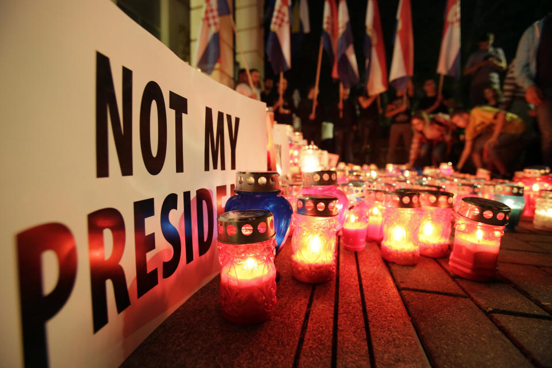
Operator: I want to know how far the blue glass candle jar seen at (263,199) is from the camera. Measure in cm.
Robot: 44.7
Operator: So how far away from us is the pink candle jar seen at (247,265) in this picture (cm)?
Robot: 38.8
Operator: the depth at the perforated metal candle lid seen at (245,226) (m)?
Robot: 0.364
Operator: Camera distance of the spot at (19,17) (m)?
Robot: 0.266
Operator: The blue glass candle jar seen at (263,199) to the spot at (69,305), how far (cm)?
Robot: 26.9
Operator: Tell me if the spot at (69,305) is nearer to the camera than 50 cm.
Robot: Yep.
